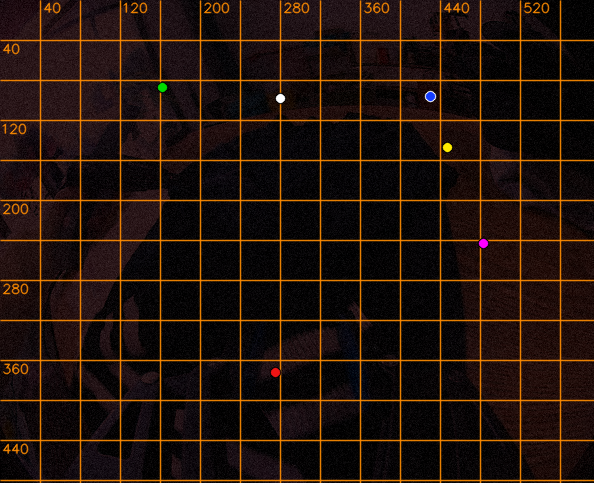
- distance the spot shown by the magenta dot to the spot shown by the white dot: 2383 mm.
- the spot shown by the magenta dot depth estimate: 132 mm.
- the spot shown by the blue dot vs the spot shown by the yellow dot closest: The spot shown by the yellow dot.
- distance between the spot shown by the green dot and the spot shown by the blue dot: 2705 mm.
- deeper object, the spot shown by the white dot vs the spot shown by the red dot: The spot shown by the white dot.
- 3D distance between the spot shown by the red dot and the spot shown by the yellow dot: 317 mm.
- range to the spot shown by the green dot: 1690 mm.
